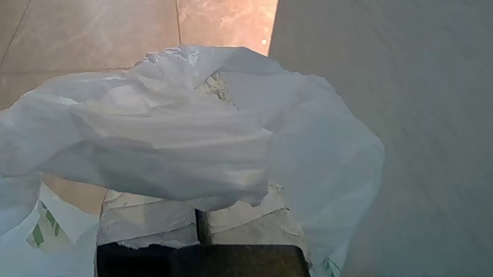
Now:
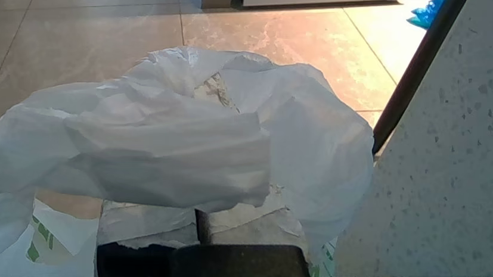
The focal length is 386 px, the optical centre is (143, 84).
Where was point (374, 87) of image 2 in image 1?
hidden
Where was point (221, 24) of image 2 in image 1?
out of view
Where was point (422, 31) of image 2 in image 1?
hidden
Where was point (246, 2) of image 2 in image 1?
out of view
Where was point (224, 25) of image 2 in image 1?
out of view
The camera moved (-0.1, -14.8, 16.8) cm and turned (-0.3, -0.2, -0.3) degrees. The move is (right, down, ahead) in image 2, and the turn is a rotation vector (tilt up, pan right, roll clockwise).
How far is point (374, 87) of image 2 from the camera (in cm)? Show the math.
Match in image 1: hidden, so can't triangulate
Depth ≈ 110.4 cm
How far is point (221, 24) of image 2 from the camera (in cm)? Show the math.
Match in image 1: out of view, so can't triangulate
Depth ≈ 139.1 cm
